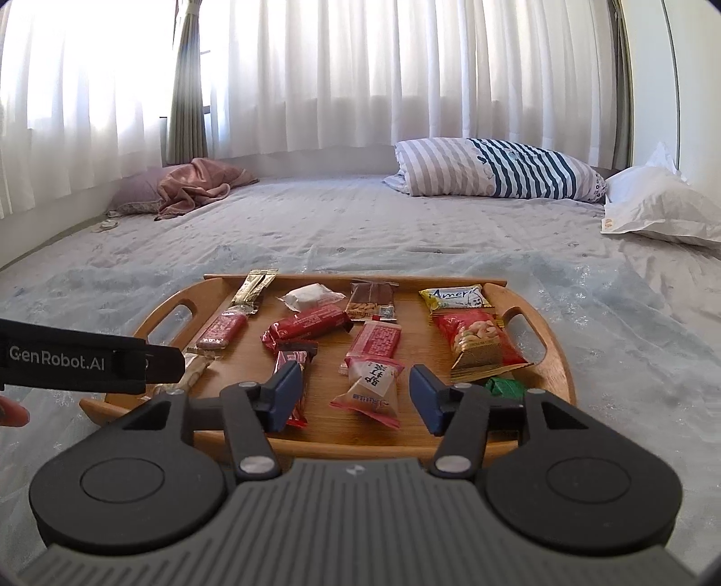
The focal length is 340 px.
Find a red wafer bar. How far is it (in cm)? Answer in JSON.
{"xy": [314, 322], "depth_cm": 29.5}
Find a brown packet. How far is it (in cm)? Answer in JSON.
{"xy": [371, 298], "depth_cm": 34.4}
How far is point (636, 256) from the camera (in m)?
0.523
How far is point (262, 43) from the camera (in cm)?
129.1
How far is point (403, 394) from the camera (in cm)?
23.6
